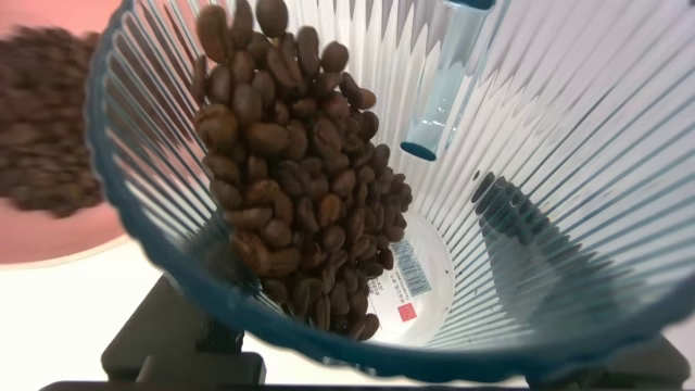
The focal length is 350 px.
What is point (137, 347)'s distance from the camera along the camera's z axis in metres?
0.067

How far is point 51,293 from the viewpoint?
193mm

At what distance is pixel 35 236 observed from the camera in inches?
6.06

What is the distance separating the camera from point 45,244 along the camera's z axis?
0.486 feet

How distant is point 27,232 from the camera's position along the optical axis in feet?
0.510

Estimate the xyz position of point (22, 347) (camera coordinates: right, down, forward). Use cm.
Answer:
(-17.2, 7.9, 18.6)

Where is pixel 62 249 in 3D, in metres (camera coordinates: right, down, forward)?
(-0.118, 0.021, 0.146)

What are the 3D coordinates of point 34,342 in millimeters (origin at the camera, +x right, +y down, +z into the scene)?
(-168, 77, 189)

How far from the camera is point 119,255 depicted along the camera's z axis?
211mm

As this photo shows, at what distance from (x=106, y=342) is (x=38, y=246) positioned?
88 mm

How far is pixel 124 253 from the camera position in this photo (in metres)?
0.212

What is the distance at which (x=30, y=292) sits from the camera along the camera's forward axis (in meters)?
0.189

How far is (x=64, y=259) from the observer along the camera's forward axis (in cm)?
14.0
